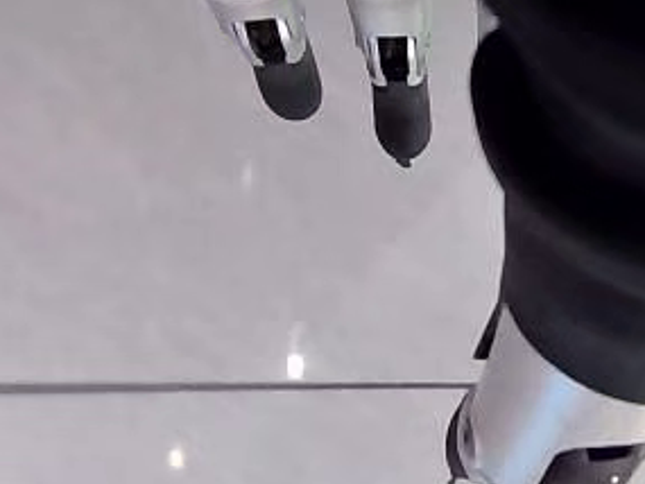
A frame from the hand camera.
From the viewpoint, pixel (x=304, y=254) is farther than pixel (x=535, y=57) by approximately 737 mm.
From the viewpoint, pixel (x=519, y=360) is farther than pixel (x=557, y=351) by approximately 26 mm.
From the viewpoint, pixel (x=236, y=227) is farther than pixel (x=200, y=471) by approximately 177 mm.
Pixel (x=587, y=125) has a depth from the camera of 75 mm.
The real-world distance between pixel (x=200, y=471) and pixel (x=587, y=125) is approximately 577 mm.
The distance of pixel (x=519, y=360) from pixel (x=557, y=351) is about 27 mm.
